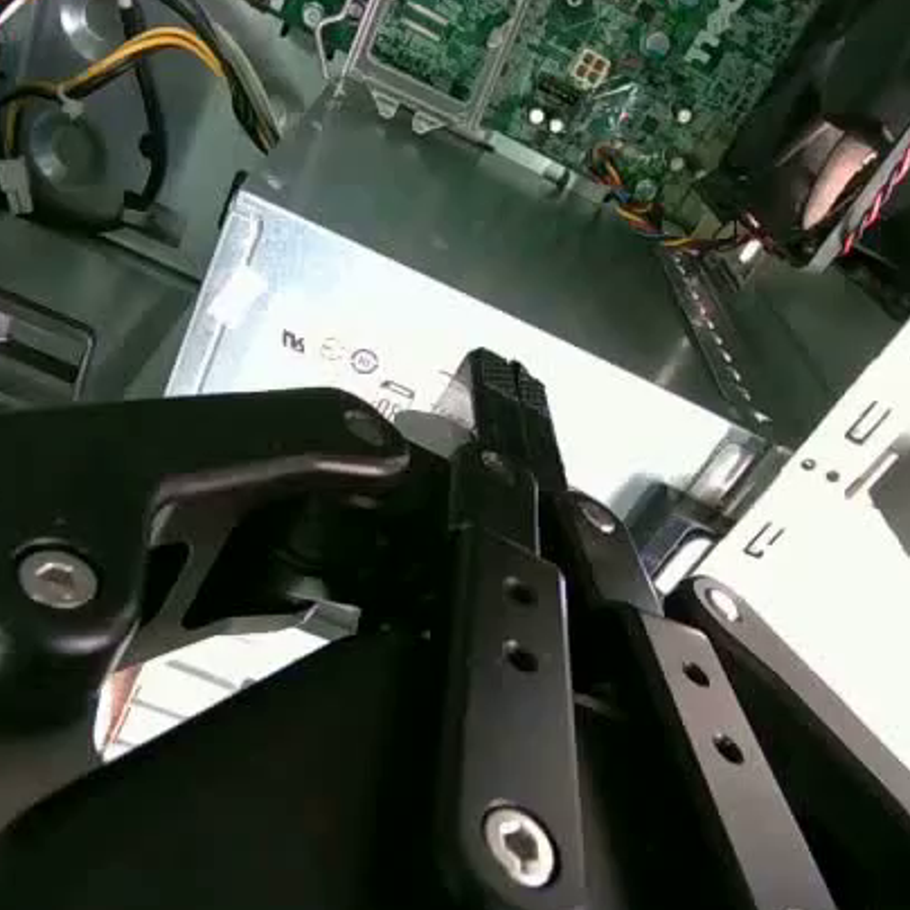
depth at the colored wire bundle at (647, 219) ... 32.3 cm
